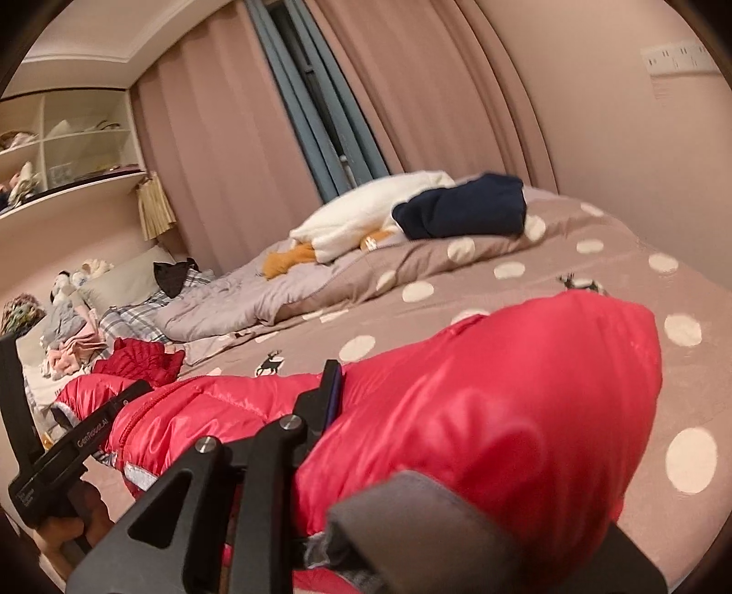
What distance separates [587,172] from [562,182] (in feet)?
0.776

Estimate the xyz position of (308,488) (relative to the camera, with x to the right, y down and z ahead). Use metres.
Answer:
(-0.015, 0.050, 0.060)

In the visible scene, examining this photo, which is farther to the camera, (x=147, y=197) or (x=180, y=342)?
(x=147, y=197)

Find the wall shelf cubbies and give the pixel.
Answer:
(87,137)

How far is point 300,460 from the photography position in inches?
2.67

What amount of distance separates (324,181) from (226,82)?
35.71 inches

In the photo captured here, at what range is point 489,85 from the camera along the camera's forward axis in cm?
94.4

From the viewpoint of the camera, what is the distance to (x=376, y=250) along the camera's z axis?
0.619 m

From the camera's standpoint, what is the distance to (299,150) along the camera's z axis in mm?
1256

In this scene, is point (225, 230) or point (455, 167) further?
point (225, 230)

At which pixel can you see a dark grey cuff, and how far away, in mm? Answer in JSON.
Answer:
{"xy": [412, 512], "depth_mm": 44}

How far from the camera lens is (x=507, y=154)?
111.3cm

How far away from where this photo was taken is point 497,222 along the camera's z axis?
0.537m

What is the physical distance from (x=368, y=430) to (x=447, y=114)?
1394 millimetres

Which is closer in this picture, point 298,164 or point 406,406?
point 406,406

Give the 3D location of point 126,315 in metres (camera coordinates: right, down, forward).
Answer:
(-1.052, 0.072, 0.899)

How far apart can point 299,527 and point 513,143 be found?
1479 millimetres

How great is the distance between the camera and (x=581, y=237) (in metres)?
0.452

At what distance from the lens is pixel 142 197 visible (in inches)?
50.76
